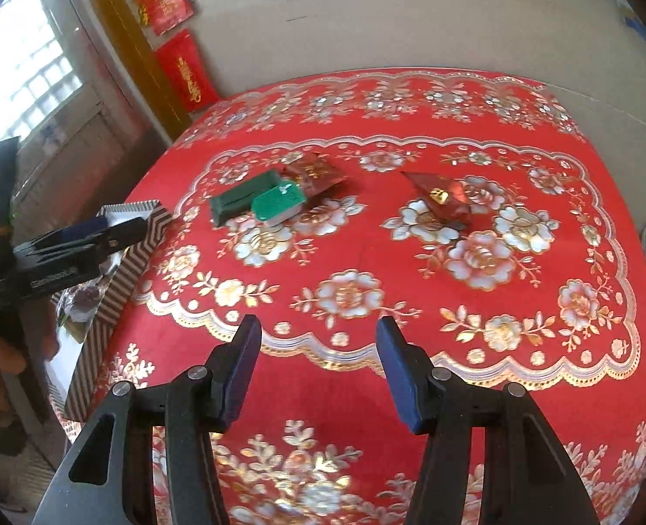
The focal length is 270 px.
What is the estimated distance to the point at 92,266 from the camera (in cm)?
11.1

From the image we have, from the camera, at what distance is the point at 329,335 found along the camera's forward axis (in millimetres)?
196

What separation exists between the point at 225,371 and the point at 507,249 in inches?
8.86

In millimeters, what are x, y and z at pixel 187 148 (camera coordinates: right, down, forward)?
(-283, -239, 475)

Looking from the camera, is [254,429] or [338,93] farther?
[338,93]

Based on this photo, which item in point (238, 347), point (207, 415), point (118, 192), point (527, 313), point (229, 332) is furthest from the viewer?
point (118, 192)

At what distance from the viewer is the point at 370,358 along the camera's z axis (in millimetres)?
179

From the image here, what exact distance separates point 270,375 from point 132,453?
15.2 cm

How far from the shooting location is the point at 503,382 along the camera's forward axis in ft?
0.462

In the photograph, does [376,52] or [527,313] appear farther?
[376,52]

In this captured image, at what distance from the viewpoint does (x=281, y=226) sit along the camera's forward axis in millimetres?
269

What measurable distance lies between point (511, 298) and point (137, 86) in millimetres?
945

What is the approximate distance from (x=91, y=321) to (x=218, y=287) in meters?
0.179

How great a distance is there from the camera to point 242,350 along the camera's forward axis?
9.3cm

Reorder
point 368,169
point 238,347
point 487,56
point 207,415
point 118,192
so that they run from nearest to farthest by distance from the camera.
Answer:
point 207,415
point 238,347
point 368,169
point 487,56
point 118,192

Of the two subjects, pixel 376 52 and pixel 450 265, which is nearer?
pixel 450 265

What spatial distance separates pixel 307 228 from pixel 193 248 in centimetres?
14.2

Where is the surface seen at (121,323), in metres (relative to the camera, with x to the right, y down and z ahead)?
(-0.250, 0.077, 0.259)

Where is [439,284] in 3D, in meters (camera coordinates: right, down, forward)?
(0.090, 0.017, 0.194)

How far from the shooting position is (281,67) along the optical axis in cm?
52.8

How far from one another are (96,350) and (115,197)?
562mm

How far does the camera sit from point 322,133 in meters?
0.352

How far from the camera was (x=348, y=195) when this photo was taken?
0.270 m
